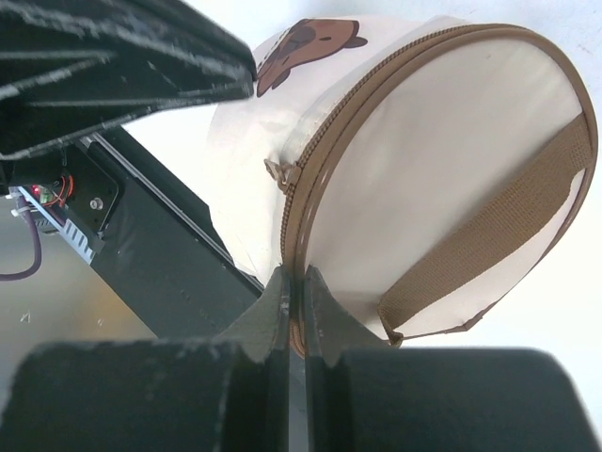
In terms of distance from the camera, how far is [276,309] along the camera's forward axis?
97 millimetres

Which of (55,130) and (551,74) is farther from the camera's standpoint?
(551,74)

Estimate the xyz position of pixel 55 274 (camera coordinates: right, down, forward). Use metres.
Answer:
(-0.310, 0.055, 0.457)

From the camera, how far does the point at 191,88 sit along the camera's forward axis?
0.108m

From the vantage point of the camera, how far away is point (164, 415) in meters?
0.030

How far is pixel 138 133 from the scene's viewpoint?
0.375 meters

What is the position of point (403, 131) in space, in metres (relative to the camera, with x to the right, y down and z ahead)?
(0.039, -0.038, 0.141)

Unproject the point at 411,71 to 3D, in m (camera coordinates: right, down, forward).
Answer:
(0.037, -0.055, 0.125)

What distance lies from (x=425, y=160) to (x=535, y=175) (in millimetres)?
59

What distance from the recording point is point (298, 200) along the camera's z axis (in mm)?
129

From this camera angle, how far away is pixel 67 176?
1.331 feet

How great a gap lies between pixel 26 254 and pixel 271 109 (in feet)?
1.571

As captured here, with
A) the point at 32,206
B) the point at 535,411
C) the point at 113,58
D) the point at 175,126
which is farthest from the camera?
the point at 32,206

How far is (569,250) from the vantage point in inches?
10.02

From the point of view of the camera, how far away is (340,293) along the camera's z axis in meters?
0.167

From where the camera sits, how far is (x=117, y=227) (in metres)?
0.404

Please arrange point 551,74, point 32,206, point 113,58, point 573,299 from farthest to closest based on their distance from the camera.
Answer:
point 32,206 > point 573,299 > point 551,74 > point 113,58

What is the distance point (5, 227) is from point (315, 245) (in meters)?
0.521

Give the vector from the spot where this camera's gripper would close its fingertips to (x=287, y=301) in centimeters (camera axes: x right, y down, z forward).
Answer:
(-0.3, 0.2, -4.6)

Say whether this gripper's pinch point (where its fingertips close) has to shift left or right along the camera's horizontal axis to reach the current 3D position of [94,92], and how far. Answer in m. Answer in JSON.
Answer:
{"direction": "left", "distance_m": 0.060}

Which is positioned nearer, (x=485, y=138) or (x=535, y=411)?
(x=535, y=411)

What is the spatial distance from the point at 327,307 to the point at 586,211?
0.792 feet

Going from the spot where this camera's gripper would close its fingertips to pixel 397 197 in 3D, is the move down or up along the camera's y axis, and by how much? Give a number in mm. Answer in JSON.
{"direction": "up", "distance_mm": 32}

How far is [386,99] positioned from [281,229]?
0.060 metres

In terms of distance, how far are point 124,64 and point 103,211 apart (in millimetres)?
352

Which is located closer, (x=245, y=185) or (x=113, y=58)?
(x=113, y=58)

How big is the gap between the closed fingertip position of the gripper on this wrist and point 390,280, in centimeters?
5.6
